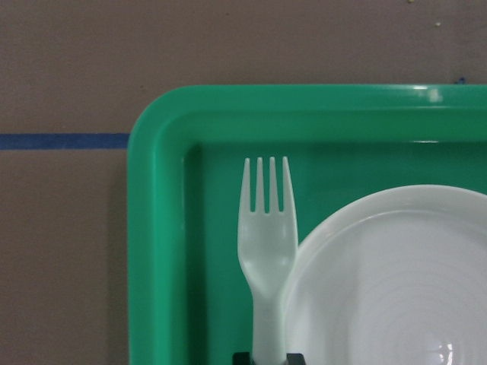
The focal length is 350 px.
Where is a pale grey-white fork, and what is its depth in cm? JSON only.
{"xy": [266, 250], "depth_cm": 15.9}
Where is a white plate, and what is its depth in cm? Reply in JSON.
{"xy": [396, 281], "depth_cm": 20.0}
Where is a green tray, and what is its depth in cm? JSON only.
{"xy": [159, 229], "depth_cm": 18.1}
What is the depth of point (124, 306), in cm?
20.3
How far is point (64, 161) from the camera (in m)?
0.211
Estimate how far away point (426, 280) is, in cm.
20.1
